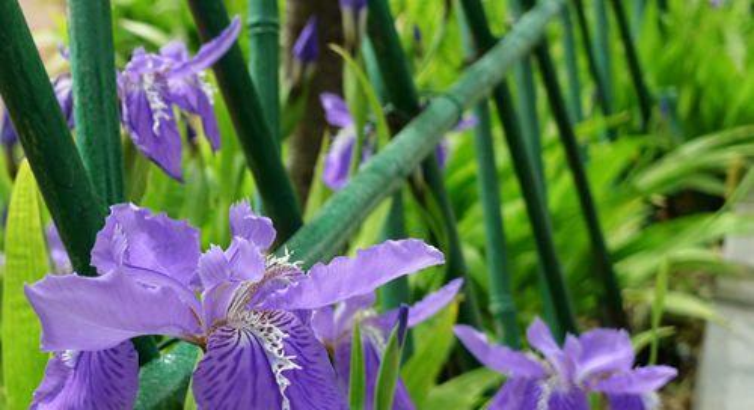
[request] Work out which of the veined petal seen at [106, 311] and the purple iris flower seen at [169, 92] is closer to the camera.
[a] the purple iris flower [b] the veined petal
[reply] b
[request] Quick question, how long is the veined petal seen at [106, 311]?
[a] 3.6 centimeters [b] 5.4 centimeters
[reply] b
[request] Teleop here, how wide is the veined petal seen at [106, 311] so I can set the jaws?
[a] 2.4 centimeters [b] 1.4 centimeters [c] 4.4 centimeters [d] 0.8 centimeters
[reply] a
